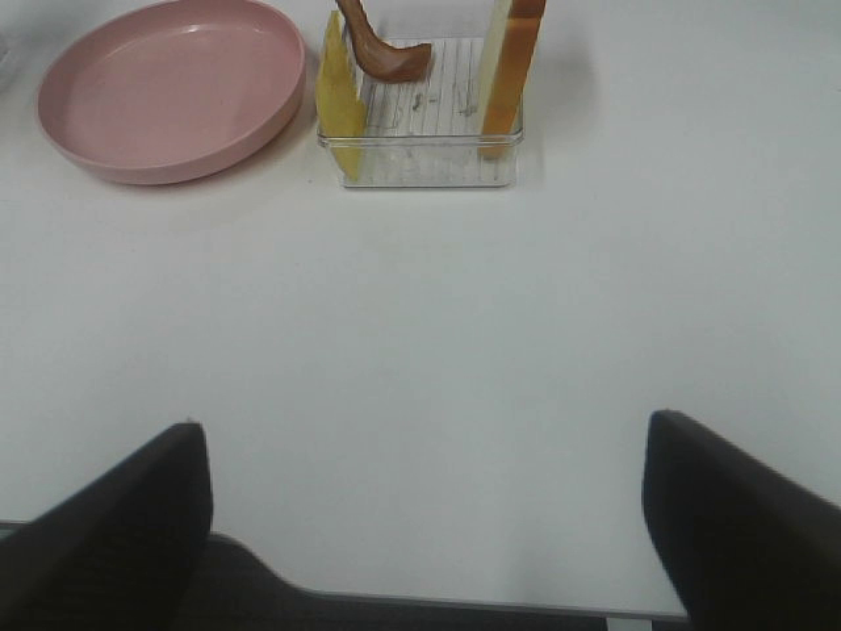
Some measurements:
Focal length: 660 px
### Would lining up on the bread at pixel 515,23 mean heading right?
Yes.

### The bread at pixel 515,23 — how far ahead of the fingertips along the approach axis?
30.1 centimeters.

